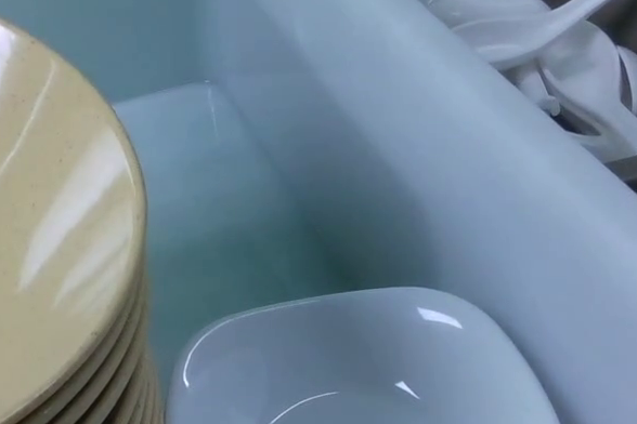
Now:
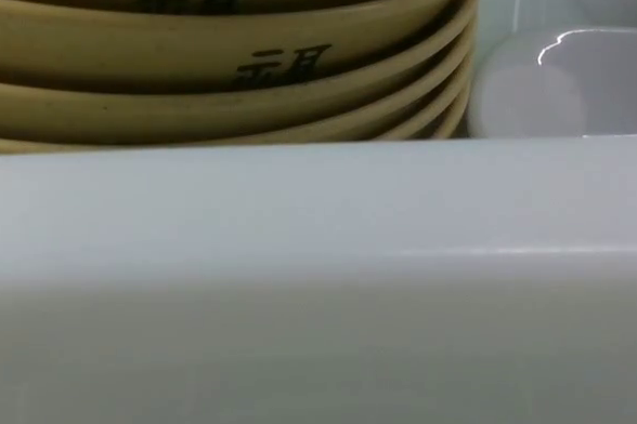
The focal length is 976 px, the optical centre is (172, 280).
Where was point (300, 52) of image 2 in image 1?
out of view
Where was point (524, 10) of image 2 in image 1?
[218, 161]
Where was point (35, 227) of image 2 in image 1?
out of view
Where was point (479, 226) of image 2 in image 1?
out of view
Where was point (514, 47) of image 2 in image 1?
[194, 345]
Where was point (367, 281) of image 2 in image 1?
out of view
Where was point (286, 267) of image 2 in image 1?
out of view
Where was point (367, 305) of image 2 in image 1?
out of view
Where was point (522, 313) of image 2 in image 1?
out of view
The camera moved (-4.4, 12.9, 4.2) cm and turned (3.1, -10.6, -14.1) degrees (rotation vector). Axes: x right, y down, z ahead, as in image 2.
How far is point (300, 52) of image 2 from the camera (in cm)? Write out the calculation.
In image 1: out of view, so can't triangulate
Estimated depth ≈ 21.2 cm
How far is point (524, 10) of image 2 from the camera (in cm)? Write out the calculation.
In image 1: (218, 161)
Lens distortion: small
With the camera's turn undone = (218, 161) rotated by (-3.1, 10.6, 14.1) degrees = (422, 249)
Shift in y = 249 − 10 = 239 px
Pixels from centre = 249 − 280 = -31 px
Depth = (focal length × move down − pixels from centre × move ahead) / shift = (976 × 12.9 − (-31) × 4.2) / 239 = (12590.4 − (-130.2)) / 239 = 12720.6 / 239 = 53.2 cm
